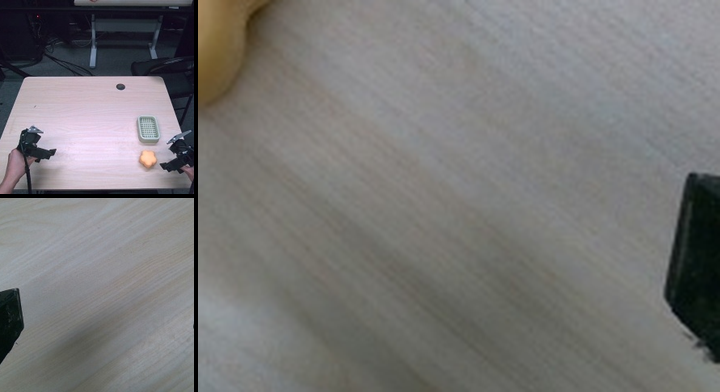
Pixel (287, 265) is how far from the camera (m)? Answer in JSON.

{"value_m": 0.130}

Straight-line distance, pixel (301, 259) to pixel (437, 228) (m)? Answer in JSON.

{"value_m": 0.030}

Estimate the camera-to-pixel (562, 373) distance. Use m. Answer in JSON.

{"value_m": 0.140}

